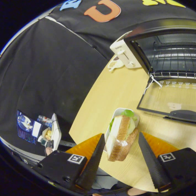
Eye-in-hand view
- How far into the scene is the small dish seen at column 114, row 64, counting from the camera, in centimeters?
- Close to 56.0cm.
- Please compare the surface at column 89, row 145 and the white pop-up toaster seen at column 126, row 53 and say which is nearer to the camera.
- The surface at column 89, row 145, by the look of it.
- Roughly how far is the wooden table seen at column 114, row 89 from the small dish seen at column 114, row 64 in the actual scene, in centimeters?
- Approximately 24.1cm.
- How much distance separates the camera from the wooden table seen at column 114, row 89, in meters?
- Looks like 0.444m.
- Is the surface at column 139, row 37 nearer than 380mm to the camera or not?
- yes
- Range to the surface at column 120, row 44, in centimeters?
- It's 29.6cm away.
